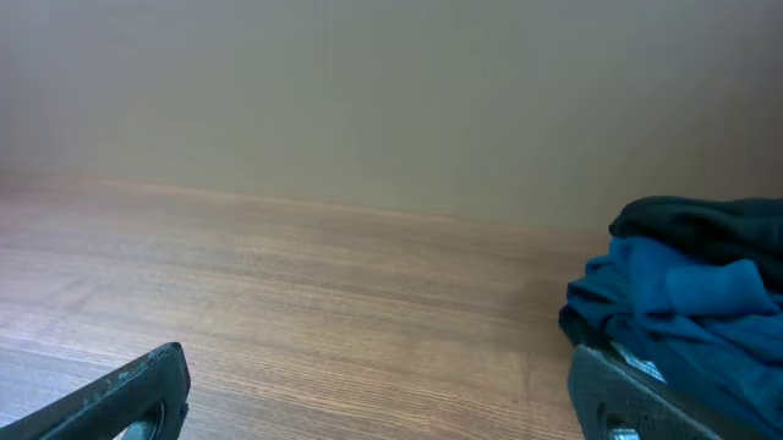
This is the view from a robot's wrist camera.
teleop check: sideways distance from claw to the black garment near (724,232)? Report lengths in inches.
9.7 to the right
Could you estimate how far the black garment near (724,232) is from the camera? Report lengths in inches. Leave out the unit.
11.3
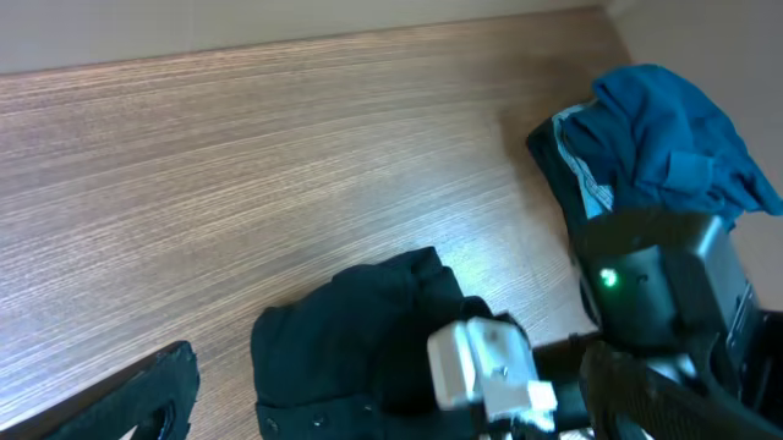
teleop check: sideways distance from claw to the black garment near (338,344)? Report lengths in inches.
1.7 to the left
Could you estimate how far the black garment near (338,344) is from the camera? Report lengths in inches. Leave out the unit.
12.9
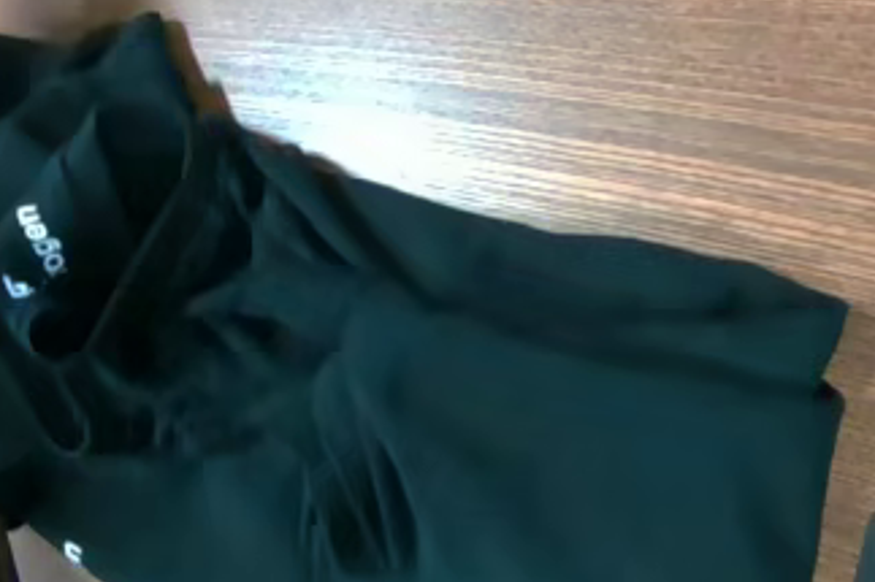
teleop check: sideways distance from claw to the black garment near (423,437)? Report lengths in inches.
0.4 to the left
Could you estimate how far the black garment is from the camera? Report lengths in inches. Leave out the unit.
10.6
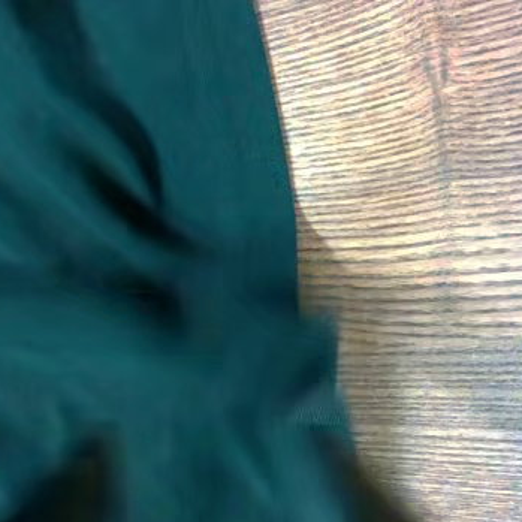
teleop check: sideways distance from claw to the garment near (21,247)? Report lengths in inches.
3.1 to the left
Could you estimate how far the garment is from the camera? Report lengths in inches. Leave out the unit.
7.6
